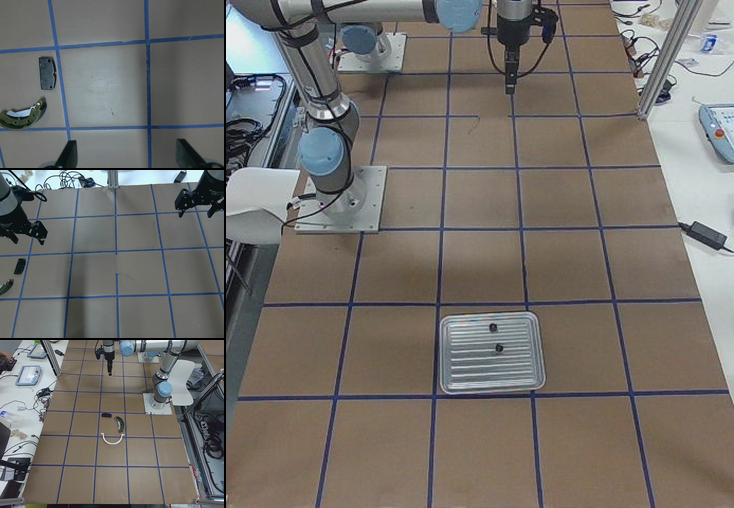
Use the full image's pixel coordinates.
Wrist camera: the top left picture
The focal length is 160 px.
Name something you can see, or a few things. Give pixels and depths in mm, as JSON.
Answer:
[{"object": "shoe", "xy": [27, 121], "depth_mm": 474}]

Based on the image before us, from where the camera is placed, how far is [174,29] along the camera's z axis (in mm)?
398

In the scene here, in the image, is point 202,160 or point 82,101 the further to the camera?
point 82,101

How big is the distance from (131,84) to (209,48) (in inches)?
8.40

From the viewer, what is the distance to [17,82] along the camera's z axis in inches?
18.33

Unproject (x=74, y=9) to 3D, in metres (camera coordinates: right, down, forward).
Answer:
(-0.096, -0.188, 0.406)

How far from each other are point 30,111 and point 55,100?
0.255 feet

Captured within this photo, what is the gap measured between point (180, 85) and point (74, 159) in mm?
365

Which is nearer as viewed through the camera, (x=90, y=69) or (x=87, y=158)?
(x=90, y=69)

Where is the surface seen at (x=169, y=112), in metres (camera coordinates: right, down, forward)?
(0.157, 0.076, 0.449)

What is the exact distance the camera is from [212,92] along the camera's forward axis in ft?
1.399

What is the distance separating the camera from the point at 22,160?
1.735ft

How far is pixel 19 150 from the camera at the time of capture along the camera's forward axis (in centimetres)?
52.2

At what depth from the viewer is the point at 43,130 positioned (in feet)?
1.628

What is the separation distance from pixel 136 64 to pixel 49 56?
0.237 meters

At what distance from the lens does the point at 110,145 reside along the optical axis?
48.9 cm

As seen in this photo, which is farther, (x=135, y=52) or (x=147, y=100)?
(x=147, y=100)

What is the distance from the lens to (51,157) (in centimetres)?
51.7
